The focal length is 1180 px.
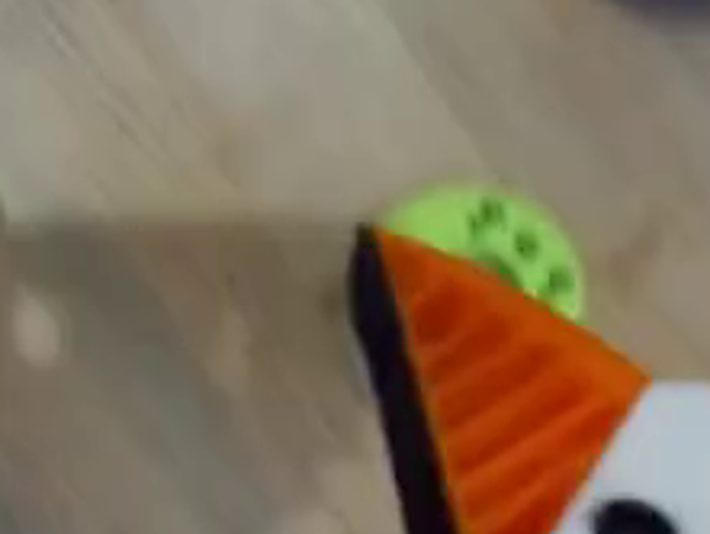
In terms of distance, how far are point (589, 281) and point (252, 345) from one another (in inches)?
5.55

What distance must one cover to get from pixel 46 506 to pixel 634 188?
10.70 inches

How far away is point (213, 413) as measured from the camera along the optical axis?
47.2 centimetres

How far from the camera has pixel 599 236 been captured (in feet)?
1.68

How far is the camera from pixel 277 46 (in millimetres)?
475

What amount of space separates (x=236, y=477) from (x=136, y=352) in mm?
64

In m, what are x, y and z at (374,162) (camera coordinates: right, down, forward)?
(0.007, -0.042, 0.486)

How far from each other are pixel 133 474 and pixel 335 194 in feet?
0.45

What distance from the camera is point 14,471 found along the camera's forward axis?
0.45 meters

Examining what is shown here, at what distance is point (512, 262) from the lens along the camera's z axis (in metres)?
0.48

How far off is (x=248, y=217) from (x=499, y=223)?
97 mm

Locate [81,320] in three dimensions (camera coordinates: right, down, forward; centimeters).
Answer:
(-10.7, 2.1, 45.7)

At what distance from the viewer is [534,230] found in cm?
48.3

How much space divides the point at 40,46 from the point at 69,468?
0.17m

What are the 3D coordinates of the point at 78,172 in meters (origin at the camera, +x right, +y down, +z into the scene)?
(-0.109, -0.037, 0.455)

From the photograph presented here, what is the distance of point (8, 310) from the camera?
1.472 feet

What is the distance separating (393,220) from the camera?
1.573 feet

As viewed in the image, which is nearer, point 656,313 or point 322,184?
point 322,184

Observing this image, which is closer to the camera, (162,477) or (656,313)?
(162,477)

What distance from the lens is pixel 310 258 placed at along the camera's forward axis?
480 millimetres
